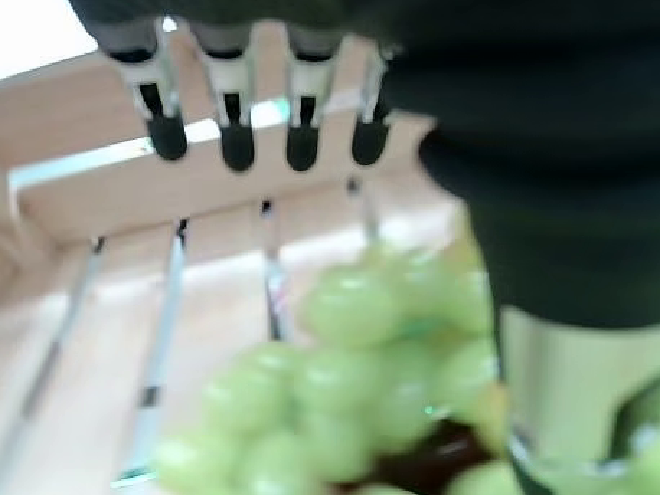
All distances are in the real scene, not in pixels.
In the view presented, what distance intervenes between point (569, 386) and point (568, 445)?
0.012 meters

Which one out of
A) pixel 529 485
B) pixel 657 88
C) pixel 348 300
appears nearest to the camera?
pixel 657 88

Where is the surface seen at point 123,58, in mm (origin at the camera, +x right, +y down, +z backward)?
(-56, -51, -126)

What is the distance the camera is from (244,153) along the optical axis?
0.613 ft

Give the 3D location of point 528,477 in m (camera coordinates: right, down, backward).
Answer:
(0.034, 0.040, -0.076)

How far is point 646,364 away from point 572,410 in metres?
0.011

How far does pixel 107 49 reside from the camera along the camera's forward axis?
118 mm

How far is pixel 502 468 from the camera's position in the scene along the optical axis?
0.338 feet

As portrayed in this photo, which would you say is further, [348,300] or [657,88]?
[348,300]

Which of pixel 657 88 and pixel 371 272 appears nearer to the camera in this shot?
pixel 657 88

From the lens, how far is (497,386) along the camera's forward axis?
0.109 m

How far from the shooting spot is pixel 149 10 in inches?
3.11

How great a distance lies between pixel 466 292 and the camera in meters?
0.122

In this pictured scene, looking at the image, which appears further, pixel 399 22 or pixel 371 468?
pixel 371 468

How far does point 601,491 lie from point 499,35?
0.242ft

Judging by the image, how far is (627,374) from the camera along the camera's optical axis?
0.062 metres

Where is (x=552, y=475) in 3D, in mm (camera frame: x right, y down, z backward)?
(37, 38, -74)

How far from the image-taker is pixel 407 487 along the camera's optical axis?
11.9 centimetres

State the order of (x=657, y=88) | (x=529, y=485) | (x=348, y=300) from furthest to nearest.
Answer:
(x=348, y=300) > (x=529, y=485) > (x=657, y=88)

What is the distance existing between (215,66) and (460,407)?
5.11 inches

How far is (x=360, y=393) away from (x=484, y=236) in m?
0.071

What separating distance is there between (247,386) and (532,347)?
0.088m

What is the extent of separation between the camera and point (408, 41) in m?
0.053
